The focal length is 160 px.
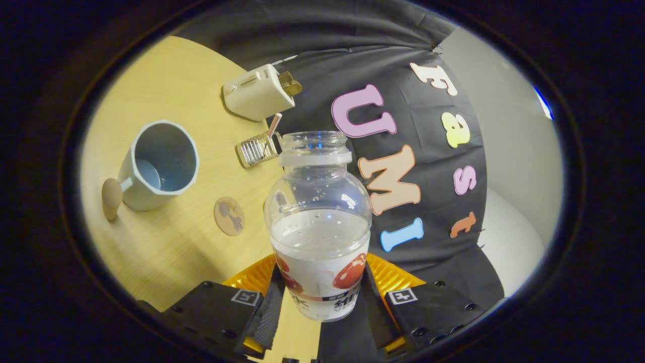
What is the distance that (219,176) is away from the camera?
29.0cm

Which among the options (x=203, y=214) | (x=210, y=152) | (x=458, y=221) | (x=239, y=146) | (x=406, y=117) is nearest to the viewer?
(x=203, y=214)

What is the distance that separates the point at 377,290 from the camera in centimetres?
7.8

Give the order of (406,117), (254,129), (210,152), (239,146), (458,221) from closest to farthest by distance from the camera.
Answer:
(210,152), (239,146), (254,129), (406,117), (458,221)

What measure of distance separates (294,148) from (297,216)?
4.3 centimetres

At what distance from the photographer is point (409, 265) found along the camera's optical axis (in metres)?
0.907

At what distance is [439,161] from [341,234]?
0.982 m

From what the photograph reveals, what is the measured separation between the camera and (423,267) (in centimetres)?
90.4

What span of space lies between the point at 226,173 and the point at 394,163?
0.756 metres

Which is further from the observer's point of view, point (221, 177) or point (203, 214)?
point (221, 177)

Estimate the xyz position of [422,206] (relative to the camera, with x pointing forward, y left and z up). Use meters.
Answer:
(0.851, -0.563, -0.126)

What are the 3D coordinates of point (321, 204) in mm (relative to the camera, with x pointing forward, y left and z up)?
(86, 3, -10)

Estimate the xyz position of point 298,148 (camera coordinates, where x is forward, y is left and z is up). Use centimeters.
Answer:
(8.8, 1.5, 2.5)

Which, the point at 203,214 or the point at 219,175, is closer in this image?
the point at 203,214

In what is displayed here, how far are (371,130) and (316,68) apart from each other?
0.515 metres

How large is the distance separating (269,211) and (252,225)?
11.76 inches

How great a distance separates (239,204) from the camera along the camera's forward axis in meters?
0.324

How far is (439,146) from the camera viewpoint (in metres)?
0.771

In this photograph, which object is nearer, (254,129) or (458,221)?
(254,129)

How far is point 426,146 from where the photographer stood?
0.772 metres

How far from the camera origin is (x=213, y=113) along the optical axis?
30.1 centimetres

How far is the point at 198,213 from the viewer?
204 mm

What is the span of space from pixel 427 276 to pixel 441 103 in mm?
1308
